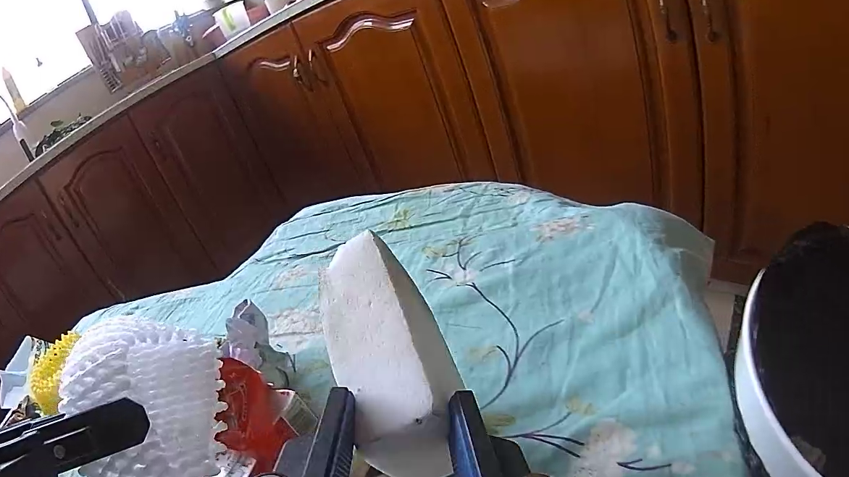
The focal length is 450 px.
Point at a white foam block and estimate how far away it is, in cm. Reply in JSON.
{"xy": [389, 356], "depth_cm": 12.5}
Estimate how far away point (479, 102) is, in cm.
85.9
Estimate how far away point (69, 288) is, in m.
1.099
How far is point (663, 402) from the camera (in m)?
0.198
